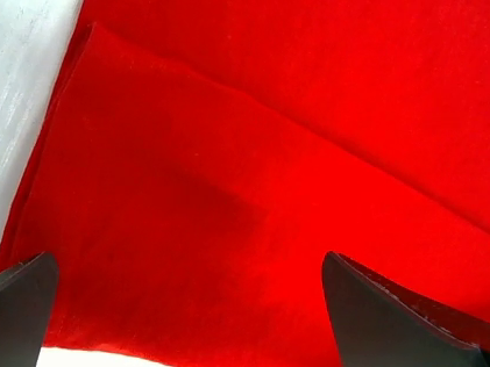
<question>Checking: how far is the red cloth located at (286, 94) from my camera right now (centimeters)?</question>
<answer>Roughly 17.4 cm.</answer>
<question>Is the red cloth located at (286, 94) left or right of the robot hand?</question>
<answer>From what I can see, right.</answer>
